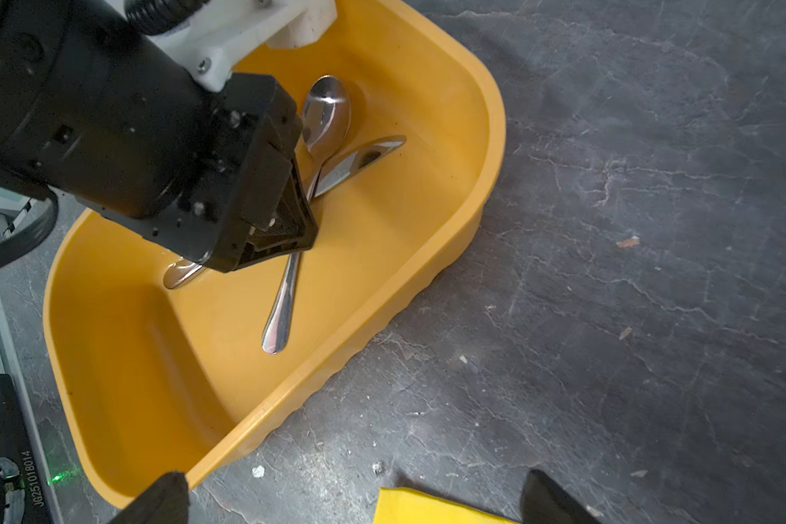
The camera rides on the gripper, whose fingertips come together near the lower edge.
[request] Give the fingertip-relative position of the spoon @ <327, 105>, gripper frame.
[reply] left 1.3 cm / up 8.1 cm / forward 18.7 cm
